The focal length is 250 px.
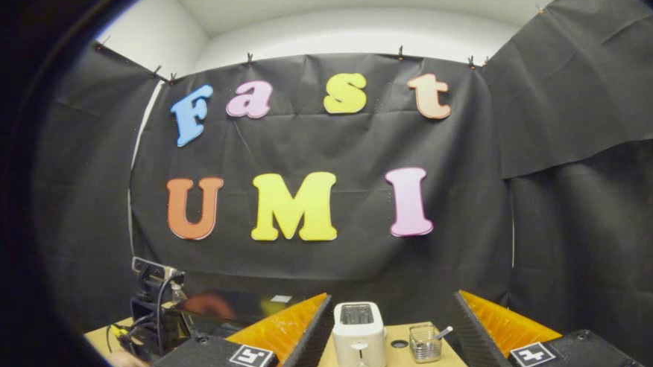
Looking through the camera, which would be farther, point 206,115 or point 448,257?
point 206,115

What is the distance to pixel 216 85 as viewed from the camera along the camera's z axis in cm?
106.2

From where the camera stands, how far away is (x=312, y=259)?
873mm

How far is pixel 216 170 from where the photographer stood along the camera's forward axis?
1.00 meters

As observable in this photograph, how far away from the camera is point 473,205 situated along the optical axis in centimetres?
83.0

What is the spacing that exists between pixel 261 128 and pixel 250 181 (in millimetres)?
266

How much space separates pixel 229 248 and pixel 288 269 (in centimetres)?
27.9

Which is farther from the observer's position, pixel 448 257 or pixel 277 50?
pixel 277 50

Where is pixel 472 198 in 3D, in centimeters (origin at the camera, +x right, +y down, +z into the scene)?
(59.0, 6.1, 83.8)

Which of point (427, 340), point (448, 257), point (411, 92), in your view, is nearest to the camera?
point (427, 340)

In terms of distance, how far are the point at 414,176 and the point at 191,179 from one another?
97.9 centimetres

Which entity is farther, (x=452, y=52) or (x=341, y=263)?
(x=452, y=52)

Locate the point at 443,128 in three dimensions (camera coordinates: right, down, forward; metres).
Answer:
(0.489, -0.282, 0.909)

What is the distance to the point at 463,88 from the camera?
92.4 cm

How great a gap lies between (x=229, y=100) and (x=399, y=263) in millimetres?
1143

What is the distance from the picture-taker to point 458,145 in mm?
878

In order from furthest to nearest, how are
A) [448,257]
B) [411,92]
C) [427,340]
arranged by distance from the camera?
1. [411,92]
2. [448,257]
3. [427,340]

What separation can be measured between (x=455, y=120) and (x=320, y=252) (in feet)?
2.77

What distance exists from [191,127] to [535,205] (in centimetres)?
155.5

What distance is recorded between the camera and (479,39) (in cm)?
102.8

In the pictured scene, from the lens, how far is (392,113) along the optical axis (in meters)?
0.95

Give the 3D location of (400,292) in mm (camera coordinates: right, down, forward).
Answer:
(269, 476, 793)

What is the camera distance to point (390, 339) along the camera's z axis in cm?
61.0
